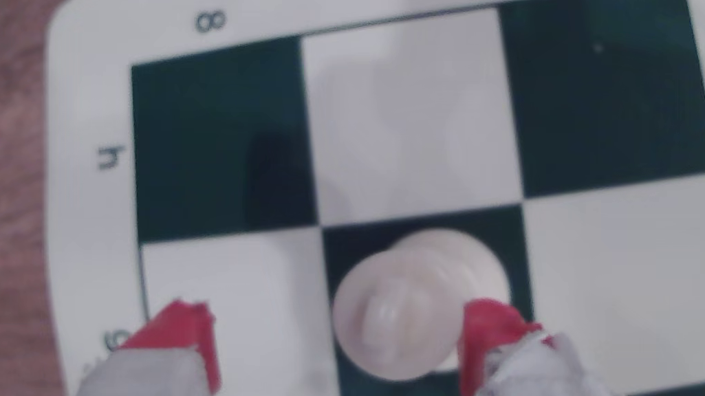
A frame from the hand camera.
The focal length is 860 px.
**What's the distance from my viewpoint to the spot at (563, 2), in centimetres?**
Around 15.5cm.

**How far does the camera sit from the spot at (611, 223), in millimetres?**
Around 149mm.

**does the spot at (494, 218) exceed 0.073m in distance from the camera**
Yes.

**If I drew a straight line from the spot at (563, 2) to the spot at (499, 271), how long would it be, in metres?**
Around 0.053m.

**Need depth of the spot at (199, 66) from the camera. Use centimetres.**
Around 16.9cm.

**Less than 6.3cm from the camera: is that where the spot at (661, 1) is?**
No.

